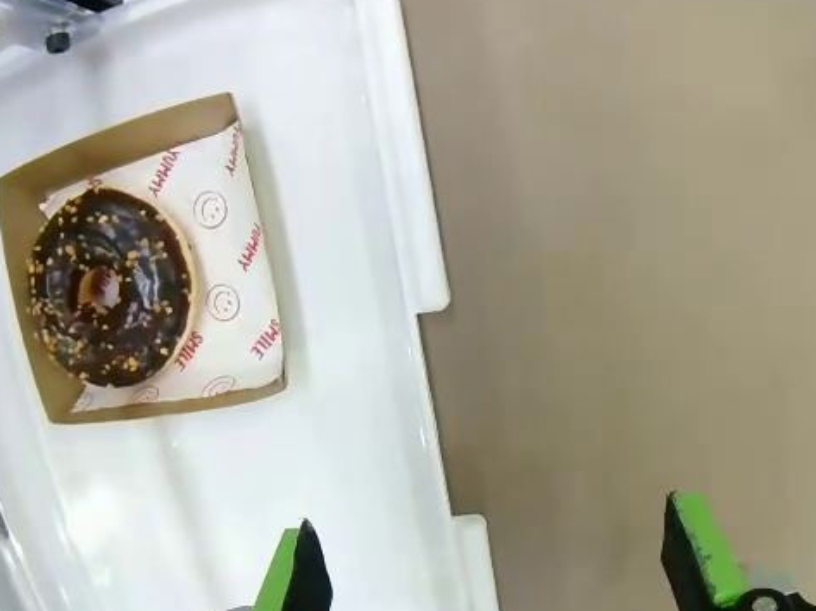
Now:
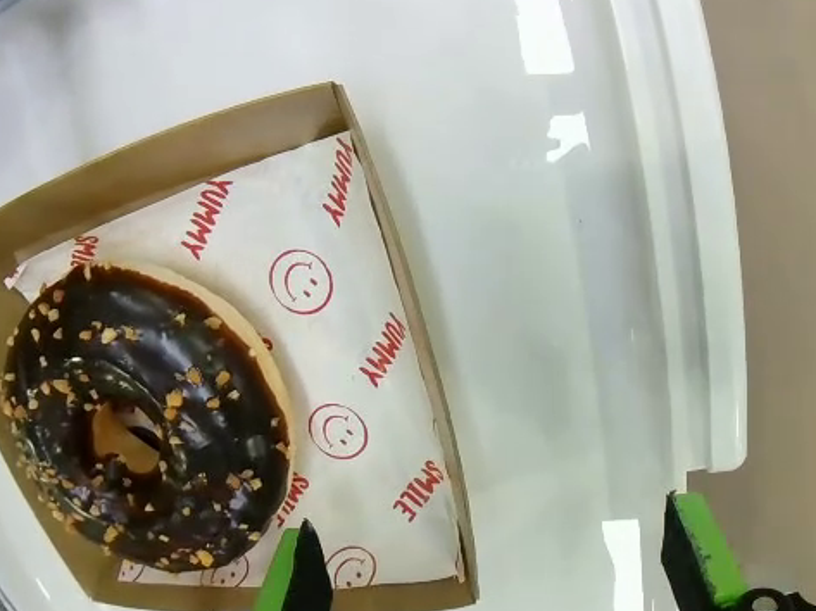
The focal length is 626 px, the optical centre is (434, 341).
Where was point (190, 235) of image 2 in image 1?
[154, 183]
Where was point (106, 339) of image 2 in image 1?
[101, 221]
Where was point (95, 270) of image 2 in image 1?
[101, 189]
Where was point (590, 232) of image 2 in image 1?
[360, 178]
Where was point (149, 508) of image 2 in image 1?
[105, 327]
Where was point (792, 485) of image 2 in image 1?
[517, 358]
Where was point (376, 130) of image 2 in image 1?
[253, 123]
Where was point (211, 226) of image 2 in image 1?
[165, 178]
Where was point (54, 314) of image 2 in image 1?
[73, 210]
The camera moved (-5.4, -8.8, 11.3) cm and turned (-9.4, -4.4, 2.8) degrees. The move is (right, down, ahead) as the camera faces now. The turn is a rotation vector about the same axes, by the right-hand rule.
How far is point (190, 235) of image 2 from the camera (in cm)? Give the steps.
In image 1: (154, 183)
Lens distortion: too large to triangulate
Estimated depth ≈ 15.8 cm
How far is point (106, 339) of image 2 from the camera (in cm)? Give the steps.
In image 1: (101, 221)
Lens distortion: too large to triangulate
Estimated depth ≈ 14.2 cm
